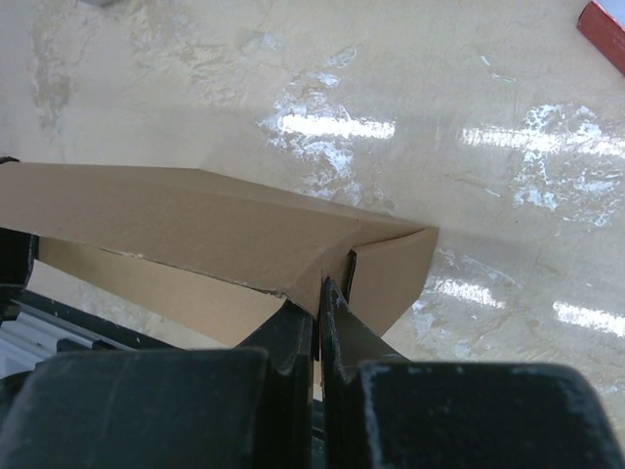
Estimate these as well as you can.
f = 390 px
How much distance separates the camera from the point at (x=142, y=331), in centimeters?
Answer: 49.2 cm
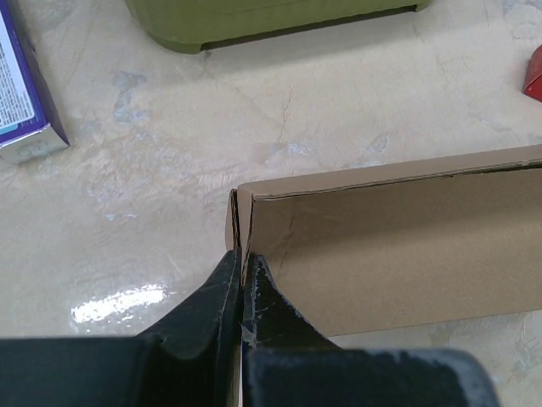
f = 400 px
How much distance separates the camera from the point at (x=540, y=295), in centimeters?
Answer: 16.8 cm
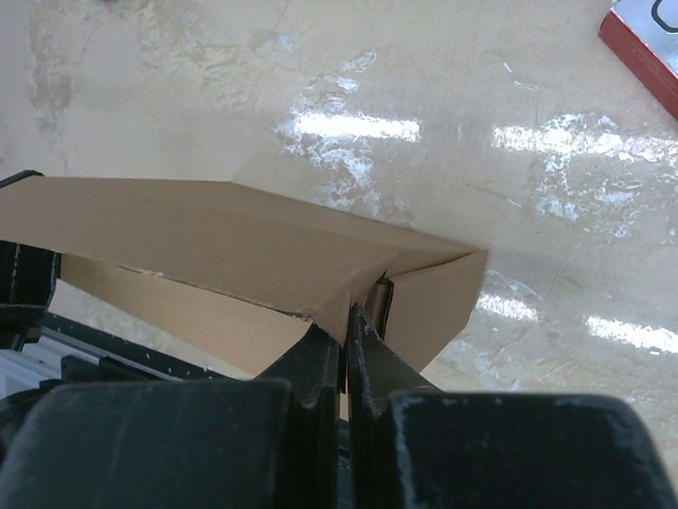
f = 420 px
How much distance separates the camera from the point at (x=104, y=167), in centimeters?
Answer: 49.5 cm
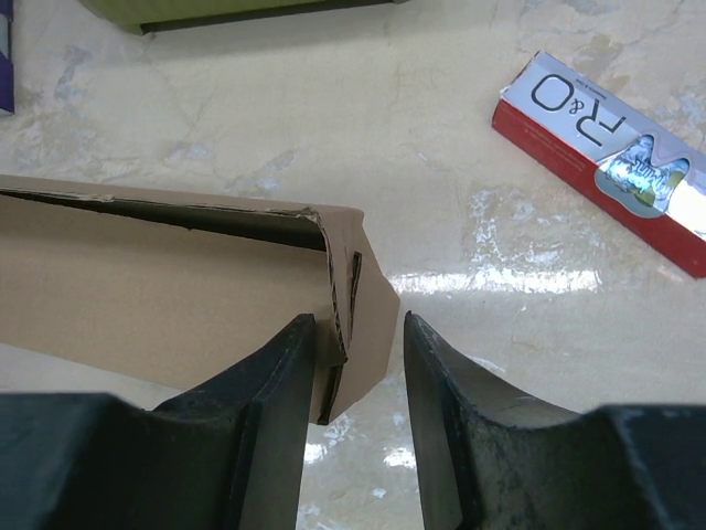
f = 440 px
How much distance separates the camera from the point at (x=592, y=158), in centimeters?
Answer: 28.3 cm
